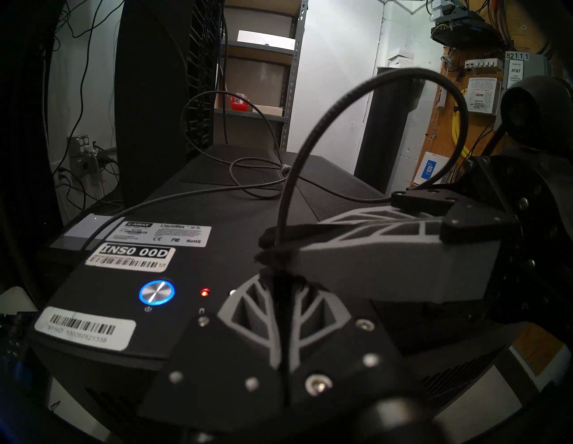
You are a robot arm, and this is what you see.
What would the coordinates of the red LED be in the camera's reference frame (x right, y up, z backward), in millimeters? (-42, -38, -112)
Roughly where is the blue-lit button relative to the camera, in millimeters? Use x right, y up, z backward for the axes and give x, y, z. (-66, -37, -105)
